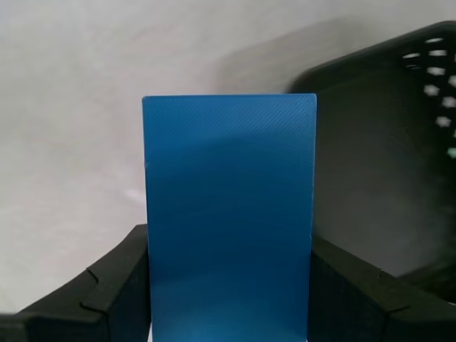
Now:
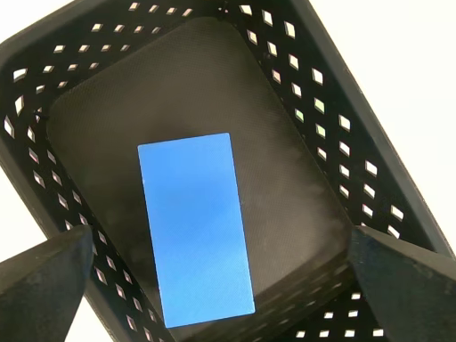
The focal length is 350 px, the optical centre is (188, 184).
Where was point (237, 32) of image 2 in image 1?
[413, 85]
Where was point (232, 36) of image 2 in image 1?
[406, 87]
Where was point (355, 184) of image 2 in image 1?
out of view
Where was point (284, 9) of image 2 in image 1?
out of view
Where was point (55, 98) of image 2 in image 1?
hidden
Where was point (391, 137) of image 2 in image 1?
out of view
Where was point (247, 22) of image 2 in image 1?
[427, 80]
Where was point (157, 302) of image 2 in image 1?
[320, 269]
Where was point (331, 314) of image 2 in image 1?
hidden
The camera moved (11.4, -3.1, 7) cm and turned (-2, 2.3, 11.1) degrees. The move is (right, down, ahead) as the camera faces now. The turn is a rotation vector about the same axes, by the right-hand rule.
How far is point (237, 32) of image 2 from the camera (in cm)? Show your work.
Same point in image 1: (413, 85)
Lens distortion: small
With the camera's turn undone = (413, 85) rotated by (2, -2.3, -11.1) degrees = (372, 34)
Parallax in x = 372 − 237 = 135 px
Pixels from centre = 372 − 188 = 184 px
Depth = (focal length × move right − pixels from centre × move ahead) / parallax = (350 × 11.4 − 184 × 7) / 135 = (3990 − 1288) / 135 = 2702 / 135 = 20.0 cm
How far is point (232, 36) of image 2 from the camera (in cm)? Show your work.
Same point in image 1: (406, 87)
Lens distortion: small
With the camera's turn undone = (406, 87) rotated by (2, -2.3, -11.1) degrees = (366, 38)
Parallax in x = 366 − 232 = 134 px
Pixels from centre = 366 − 188 = 178 px
Depth = (focal length × move right − pixels from centre × move ahead) / parallax = (350 × 11.4 − 178 × 7) / 134 = (3990 − 1246) / 134 = 2744 / 134 = 20.5 cm
